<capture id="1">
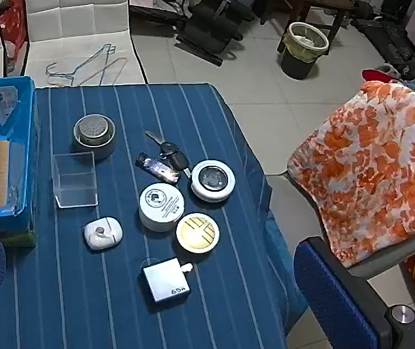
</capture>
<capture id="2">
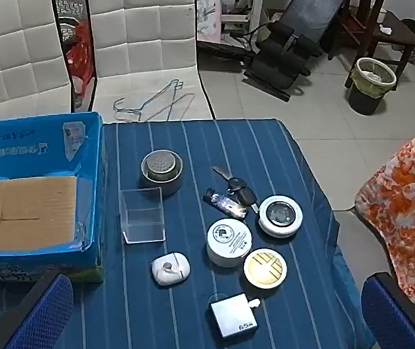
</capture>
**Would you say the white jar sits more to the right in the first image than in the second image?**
no

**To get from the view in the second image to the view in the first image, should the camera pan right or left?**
right

